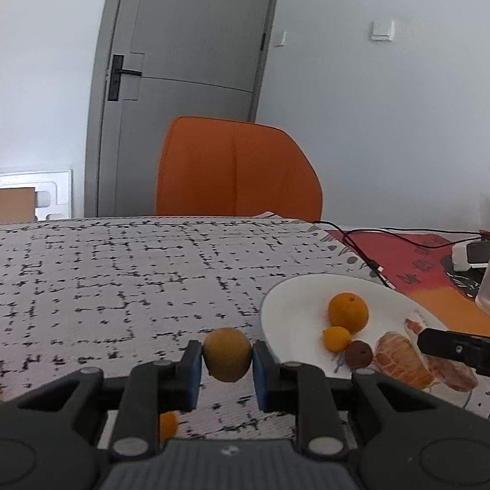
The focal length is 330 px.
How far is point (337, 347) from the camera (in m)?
0.279
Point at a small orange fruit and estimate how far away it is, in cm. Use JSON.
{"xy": [347, 309], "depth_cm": 30.1}
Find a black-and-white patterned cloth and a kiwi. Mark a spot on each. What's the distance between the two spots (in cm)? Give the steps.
Black-and-white patterned cloth: at (22, 305), depth ≈ 26.9 cm
Kiwi: at (225, 347), depth ≈ 13.4 cm
Gap in the image plane ≈ 19.4 cm
Depth gap = 26.9 − 13.4 = 13.5 cm
Distance = √(gap in the image plane² + depth gap²) = √(19.4² + 13.5²) = 23.6 cm
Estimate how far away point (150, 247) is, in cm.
41.5
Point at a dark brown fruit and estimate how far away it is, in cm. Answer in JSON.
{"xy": [357, 355], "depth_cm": 26.1}
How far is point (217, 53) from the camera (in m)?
1.450
